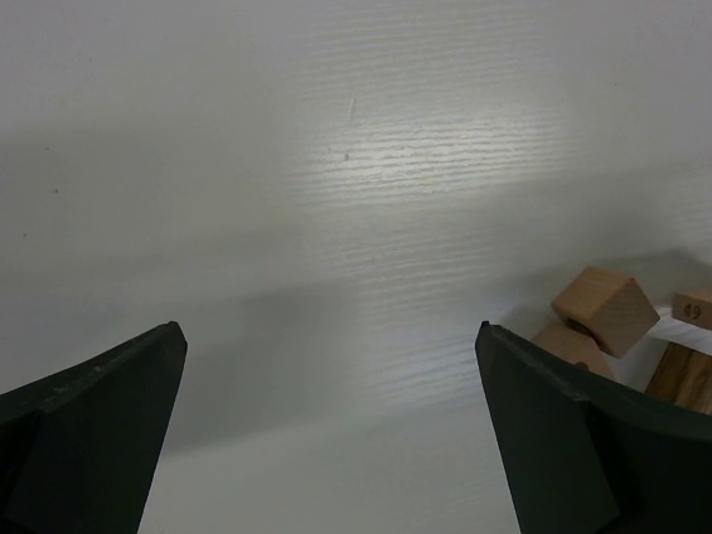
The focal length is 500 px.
Which one's further back, the spot at (207, 399) or the spot at (20, 466)? The spot at (207, 399).
Tell me how far it is between the spot at (606, 398) and the spot at (301, 339). About 0.155 m.
distance from camera to the spot at (139, 257)? About 0.204 m.
Measure how far the spot at (139, 257) and the spot at (207, 399) are from each other. About 0.070 m.
Please tell me the depth of the spot at (219, 82) as seen from the camera. About 0.201 m.
